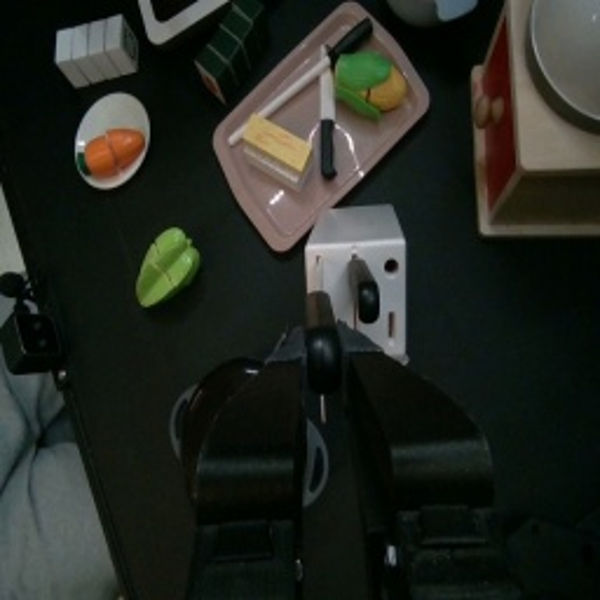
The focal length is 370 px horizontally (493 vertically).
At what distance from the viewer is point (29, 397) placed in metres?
0.494

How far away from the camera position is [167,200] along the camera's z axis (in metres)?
0.453

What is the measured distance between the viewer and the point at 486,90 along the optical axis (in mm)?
374

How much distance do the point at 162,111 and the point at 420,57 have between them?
0.328 m

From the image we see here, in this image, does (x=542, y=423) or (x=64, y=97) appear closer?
(x=542, y=423)

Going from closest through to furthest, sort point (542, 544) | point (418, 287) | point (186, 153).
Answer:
point (542, 544) → point (418, 287) → point (186, 153)

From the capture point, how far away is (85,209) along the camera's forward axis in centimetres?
46.9

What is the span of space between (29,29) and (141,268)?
0.411 meters

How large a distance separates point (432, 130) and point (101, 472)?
45.5 centimetres

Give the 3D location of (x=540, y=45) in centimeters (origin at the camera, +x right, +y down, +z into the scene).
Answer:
(18.0, -14.3, 27.6)

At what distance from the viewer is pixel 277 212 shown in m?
0.414

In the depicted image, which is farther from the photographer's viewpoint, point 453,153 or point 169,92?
point 169,92

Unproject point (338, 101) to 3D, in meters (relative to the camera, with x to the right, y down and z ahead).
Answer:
(0.042, -0.169, 0.421)

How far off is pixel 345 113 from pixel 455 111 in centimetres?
12.2

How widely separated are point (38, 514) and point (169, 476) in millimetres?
210

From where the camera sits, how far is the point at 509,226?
360mm

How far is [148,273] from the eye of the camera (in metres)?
0.396

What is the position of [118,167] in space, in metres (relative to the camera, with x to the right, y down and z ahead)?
(-0.230, -0.123, 0.458)

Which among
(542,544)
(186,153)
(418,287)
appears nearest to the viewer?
(542,544)

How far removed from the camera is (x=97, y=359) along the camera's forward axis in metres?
0.422

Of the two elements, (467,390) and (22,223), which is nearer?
(467,390)

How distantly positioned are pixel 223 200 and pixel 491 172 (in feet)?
0.949

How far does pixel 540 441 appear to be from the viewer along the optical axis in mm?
325
